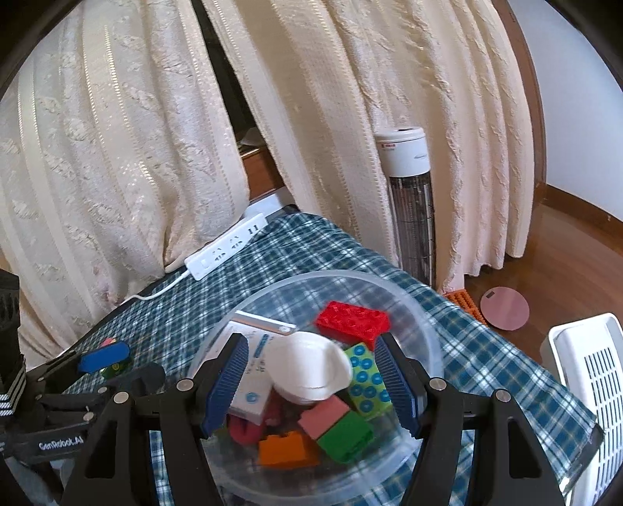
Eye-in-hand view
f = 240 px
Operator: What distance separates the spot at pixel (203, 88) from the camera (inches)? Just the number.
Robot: 11.2
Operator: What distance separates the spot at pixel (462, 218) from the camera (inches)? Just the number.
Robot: 26.1
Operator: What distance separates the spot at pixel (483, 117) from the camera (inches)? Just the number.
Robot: 21.9
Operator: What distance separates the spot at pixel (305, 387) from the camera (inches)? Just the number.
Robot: 5.9
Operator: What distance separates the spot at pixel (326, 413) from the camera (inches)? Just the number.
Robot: 5.4
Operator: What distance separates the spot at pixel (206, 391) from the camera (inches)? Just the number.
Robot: 2.8
